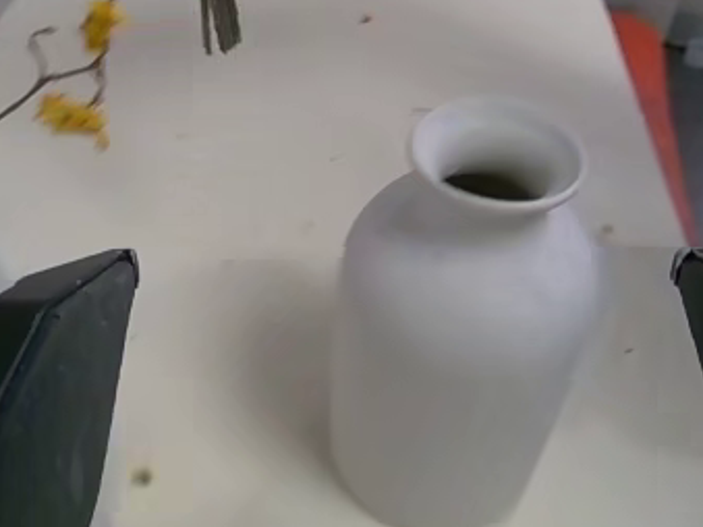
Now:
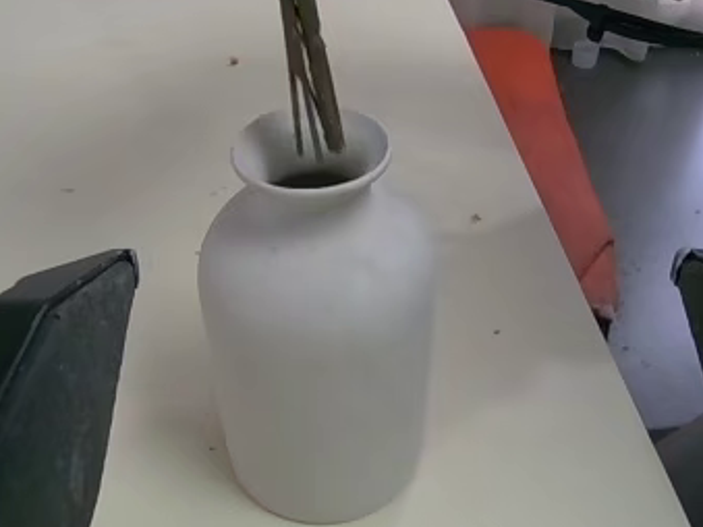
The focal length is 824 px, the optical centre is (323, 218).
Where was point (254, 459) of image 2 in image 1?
[362, 458]
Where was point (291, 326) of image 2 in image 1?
[438, 338]
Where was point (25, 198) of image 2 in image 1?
[144, 133]
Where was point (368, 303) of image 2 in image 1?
[525, 329]
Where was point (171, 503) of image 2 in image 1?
[265, 482]
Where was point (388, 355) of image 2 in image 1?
[533, 384]
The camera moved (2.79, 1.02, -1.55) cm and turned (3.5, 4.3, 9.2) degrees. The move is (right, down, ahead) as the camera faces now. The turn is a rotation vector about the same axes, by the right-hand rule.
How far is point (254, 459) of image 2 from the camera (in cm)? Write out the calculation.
Same point in image 1: (362, 458)
Lens distortion: small
Without the rotation = (362, 458) rotated by (-3.5, -4.3, -9.2) degrees = (343, 508)
Disparity in x = 343 - 254 = 89 px
Pixels from centre = 343 - 323 = 20 px
Depth = (focal length * move right - pixels from centre * move ahead) / disparity = (824 * 2.79 - 20 * (-1.55)) / 89 = (2298.96 - (-31)) / 89 = 2329.96 / 89 = 26.2 cm
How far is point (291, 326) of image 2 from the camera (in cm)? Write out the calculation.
Same point in image 1: (438, 338)
Lens distortion: small
Without the rotation = (438, 338) rotated by (-3.5, -4.3, -9.2) degrees = (398, 373)
Disparity in x = 398 - 291 = 107 px
Pixels from centre = 398 - 323 = 75 px
Depth = (focal length * move right - pixels from centre * move ahead) / disparity = (824 * 2.79 - 75 * (-1.55)) / 107 = (2298.96 - (-116.25)) / 107 = 2415.21 / 107 = 22.6 cm
